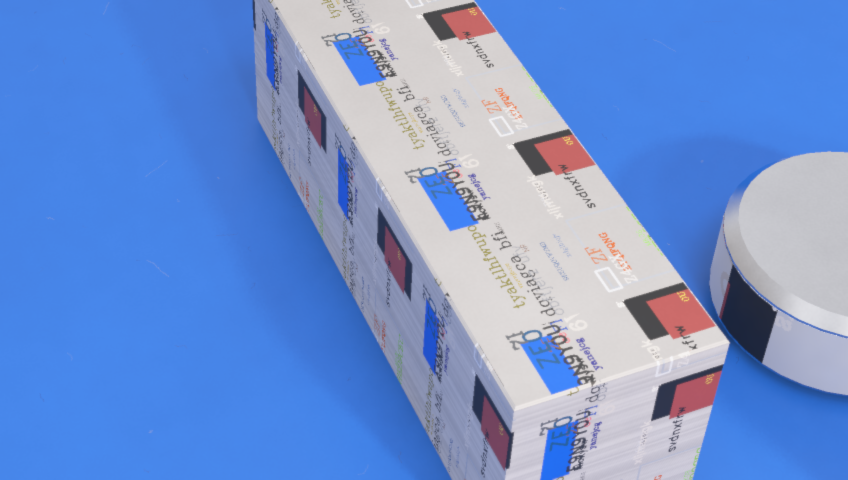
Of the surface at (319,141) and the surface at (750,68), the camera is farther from the surface at (750,68).
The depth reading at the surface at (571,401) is 40.0cm.
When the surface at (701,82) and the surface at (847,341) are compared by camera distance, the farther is the surface at (701,82).
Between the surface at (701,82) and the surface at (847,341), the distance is 16.2cm.
